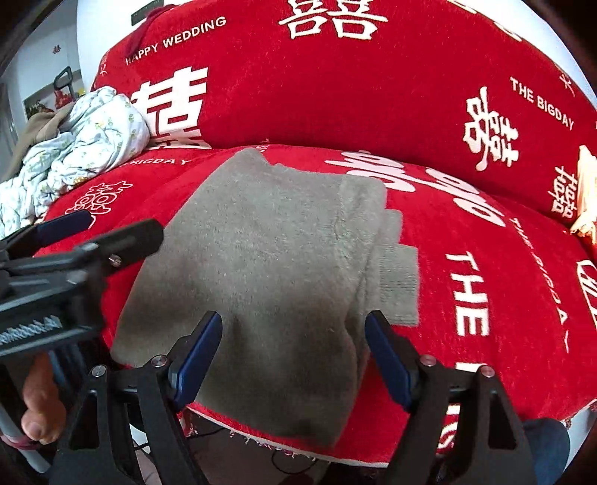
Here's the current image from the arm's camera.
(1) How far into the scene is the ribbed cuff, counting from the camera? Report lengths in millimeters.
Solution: 162 millimeters
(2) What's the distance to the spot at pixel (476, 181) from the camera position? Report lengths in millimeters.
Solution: 405 millimeters
